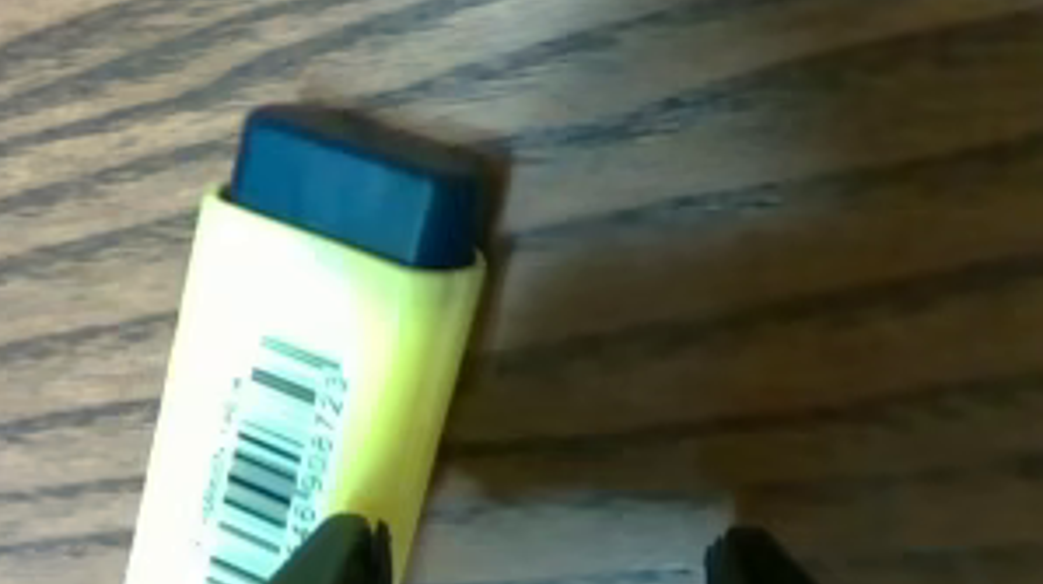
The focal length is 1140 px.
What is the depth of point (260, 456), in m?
0.102
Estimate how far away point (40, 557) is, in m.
0.126
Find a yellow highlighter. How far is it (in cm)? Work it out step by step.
Pixel: (337, 232)
Endpoints: (160, 421), (428, 475)
Apparent size = √((428 - 160)² + (475 - 421)²) = 273 px
Real size ≈ 2.5 cm
Depth = focal length × real size / apparent size = 1140 × 2.5 / 273 = 10.4 cm
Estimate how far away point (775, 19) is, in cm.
9.6
